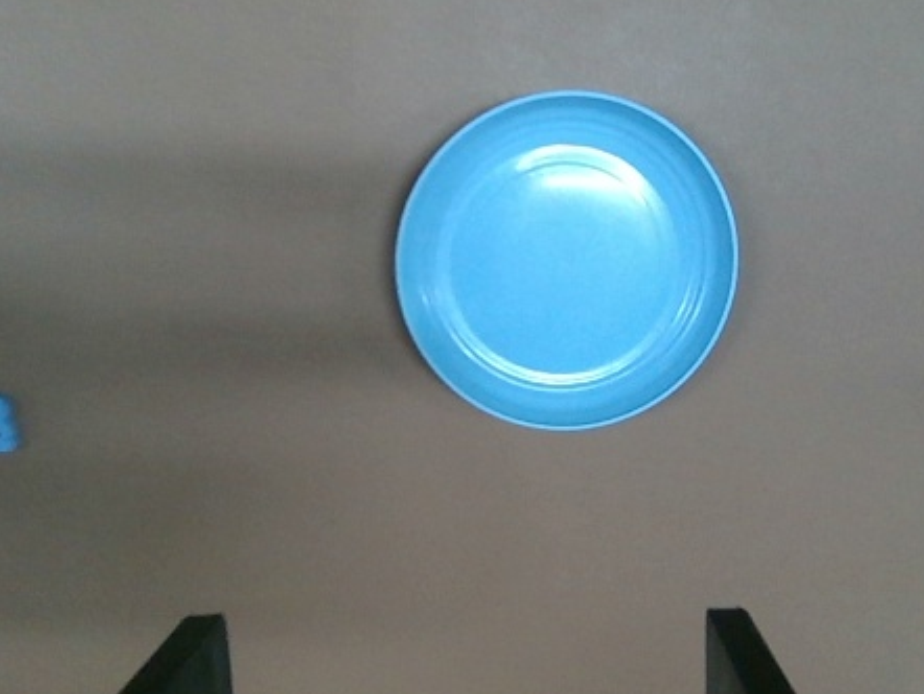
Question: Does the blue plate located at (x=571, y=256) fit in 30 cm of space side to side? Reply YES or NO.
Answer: YES

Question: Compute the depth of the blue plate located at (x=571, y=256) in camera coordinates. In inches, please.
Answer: 18.9

